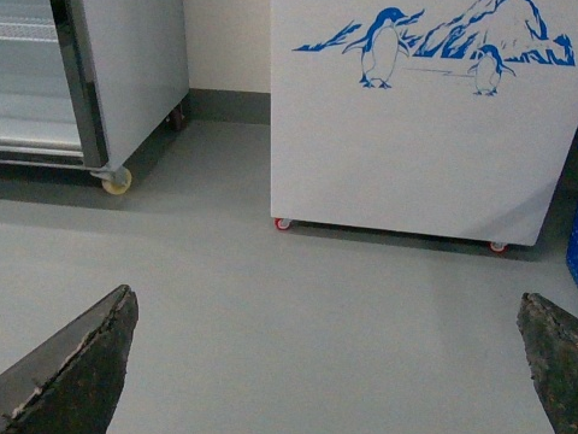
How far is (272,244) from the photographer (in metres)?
0.95

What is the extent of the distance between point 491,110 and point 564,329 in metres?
0.74

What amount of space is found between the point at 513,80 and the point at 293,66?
0.34 m

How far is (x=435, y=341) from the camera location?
30.30 inches

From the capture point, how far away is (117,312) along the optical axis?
0.09 metres

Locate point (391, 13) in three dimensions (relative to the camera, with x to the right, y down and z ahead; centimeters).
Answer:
(15.1, -29.8, 69.7)

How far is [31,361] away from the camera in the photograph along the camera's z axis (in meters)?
0.07

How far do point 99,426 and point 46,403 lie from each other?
2.0cm

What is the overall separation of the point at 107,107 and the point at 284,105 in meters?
0.34

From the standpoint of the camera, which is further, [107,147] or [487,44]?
[107,147]

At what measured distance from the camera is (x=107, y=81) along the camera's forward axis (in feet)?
2.88

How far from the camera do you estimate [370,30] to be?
71.4 cm

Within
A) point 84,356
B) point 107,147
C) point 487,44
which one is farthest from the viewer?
point 107,147

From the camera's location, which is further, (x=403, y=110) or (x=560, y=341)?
(x=403, y=110)

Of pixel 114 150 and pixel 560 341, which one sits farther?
pixel 114 150

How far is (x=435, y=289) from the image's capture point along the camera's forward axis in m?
0.86

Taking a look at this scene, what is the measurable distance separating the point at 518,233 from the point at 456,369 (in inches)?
11.17

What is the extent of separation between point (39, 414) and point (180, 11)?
52.79 inches

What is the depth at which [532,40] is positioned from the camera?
68.5cm

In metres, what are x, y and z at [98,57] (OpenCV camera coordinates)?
(-0.337, -0.282, 0.835)

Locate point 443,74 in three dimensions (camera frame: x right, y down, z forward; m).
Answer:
(0.237, -0.218, 0.731)

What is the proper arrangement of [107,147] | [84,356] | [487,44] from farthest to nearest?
[107,147] > [487,44] > [84,356]

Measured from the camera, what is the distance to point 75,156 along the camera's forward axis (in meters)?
0.95
